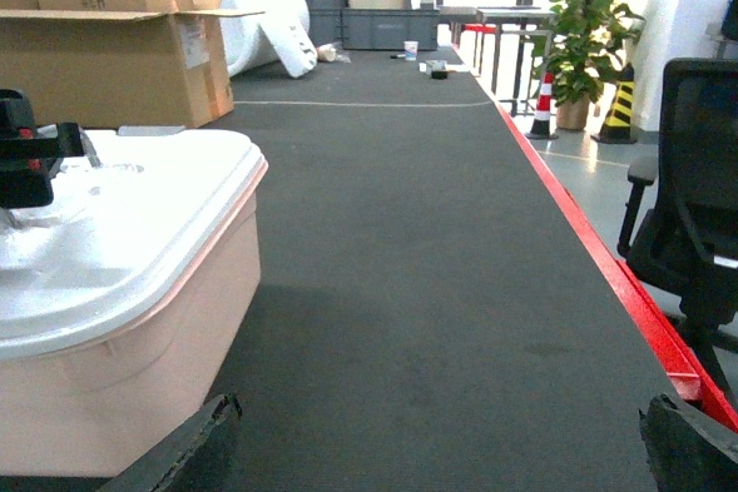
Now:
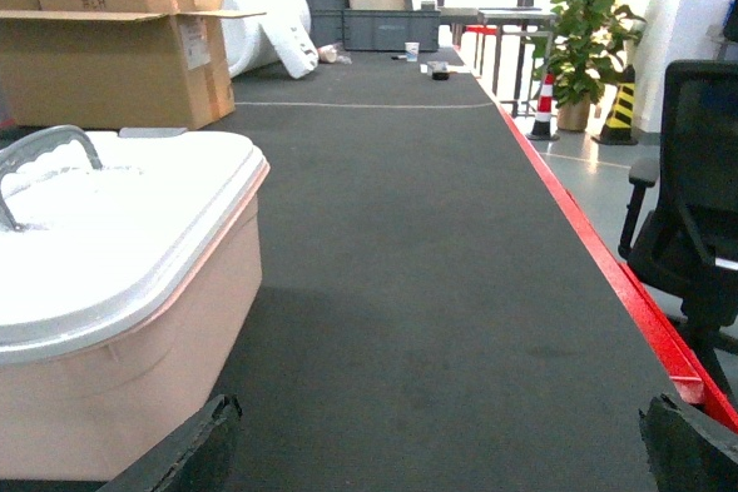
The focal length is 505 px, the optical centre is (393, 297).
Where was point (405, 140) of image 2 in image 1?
[404, 139]
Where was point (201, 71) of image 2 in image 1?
[199, 70]
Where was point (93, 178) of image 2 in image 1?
[92, 176]
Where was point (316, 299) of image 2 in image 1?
[315, 297]
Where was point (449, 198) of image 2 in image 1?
[447, 196]
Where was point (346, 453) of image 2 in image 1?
[344, 450]
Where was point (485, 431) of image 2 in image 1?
[483, 427]
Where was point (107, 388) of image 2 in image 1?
[106, 384]
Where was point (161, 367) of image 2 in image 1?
[159, 363]
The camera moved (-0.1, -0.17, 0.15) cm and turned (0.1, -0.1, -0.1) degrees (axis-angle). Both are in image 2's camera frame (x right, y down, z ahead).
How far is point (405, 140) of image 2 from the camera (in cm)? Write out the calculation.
Same point in image 1: (404, 139)
Lens distortion: small
Corrected for the turn = (404, 139) rotated by (-0.1, 0.1, 0.1) degrees = (405, 140)
Parallax in x = 405 - 405 = 0 px, too small to triangulate
Depth ≈ 114.1 cm
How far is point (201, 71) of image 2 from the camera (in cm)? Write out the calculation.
Same point in image 1: (199, 70)
Lens distortion: small
Corrected for the turn = (199, 70) rotated by (-0.1, 0.1, 0.1) degrees = (201, 71)
Parallax in x = 201 - 201 = 0 px, too small to triangulate
Depth ≈ 120.2 cm
